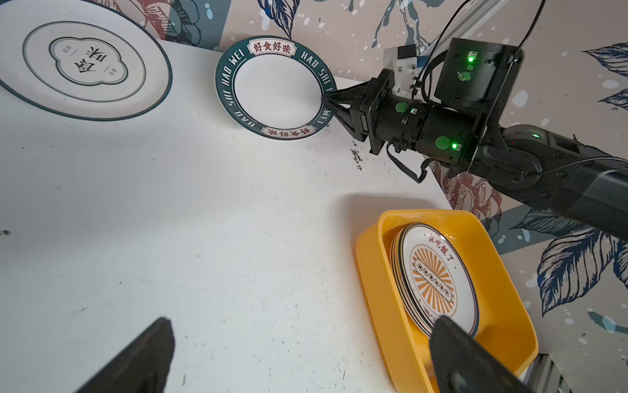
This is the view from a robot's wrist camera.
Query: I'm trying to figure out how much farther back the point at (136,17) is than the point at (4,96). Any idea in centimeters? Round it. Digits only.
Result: 12
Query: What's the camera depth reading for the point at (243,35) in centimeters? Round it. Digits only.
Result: 46
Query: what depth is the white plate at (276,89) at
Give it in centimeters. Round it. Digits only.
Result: 41
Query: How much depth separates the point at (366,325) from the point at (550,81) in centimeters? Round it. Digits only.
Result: 18
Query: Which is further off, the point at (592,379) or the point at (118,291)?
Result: point at (592,379)
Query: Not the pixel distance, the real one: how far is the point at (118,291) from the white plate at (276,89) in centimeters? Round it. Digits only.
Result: 31
